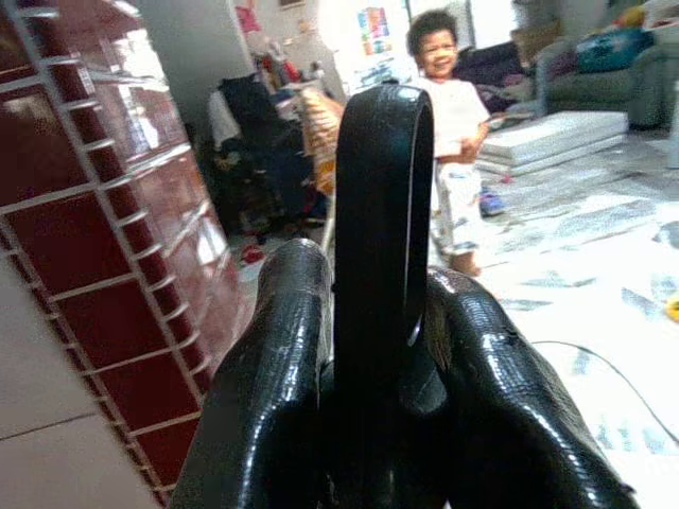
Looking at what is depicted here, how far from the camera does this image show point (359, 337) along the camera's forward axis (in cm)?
6.6

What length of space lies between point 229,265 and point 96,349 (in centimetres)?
18.4

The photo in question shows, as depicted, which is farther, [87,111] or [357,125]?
[87,111]

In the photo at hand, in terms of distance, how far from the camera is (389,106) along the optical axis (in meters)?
0.06

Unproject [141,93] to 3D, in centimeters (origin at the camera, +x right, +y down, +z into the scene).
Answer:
(-14.2, -11.3, 30.2)

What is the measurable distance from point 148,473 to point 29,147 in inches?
8.20

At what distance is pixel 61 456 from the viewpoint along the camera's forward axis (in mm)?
268

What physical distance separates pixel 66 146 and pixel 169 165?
11.5cm

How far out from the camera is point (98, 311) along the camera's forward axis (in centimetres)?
23.2

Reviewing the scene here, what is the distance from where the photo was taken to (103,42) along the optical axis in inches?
10.05

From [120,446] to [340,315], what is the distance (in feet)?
0.88

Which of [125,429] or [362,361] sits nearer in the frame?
[362,361]

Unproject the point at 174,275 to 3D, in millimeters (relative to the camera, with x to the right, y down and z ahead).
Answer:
(-102, 13, 261)

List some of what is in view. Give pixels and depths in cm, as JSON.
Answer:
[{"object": "dustpan handle", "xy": [382, 212], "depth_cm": 6.4}]

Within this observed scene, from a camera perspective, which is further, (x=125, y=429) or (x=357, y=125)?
(x=125, y=429)

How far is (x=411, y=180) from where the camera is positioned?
64mm

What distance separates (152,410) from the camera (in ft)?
0.85

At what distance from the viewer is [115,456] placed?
27.2cm
